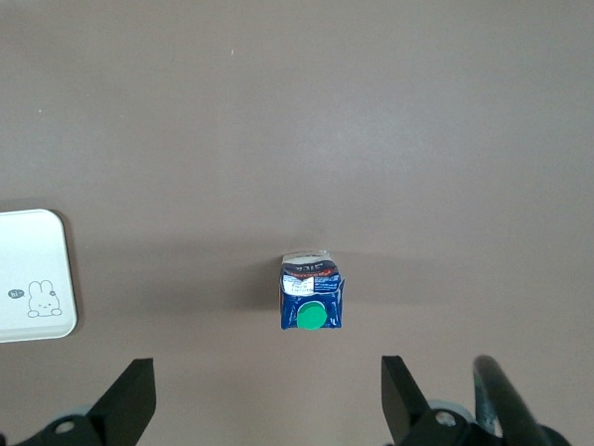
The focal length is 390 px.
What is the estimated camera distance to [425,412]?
11.2 cm

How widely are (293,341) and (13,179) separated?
537 millimetres

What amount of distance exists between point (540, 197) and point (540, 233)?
60 mm

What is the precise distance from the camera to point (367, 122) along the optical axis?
1.983ft

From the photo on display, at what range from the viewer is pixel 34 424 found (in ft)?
2.228

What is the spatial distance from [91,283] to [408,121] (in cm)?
58.6

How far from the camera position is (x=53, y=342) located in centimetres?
65.9

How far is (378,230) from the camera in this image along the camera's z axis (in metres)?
0.624

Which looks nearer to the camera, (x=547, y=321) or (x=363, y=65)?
(x=363, y=65)

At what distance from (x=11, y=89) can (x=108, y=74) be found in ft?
0.531

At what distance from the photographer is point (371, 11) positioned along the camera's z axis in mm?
585

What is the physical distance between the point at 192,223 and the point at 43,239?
0.825 feet

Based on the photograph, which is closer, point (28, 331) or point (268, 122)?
point (268, 122)

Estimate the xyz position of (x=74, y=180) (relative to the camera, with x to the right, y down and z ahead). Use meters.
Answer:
(-0.366, -0.070, 0.624)

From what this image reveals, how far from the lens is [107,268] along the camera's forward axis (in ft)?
2.102

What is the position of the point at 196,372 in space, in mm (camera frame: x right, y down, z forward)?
(-174, 260, 660)

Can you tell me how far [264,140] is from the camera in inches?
24.06

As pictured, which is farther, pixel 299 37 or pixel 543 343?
pixel 543 343

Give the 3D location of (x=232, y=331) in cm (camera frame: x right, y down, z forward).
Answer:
(-10.9, 18.4, 65.0)

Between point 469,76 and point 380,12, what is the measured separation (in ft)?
0.553

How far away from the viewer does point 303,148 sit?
611 millimetres
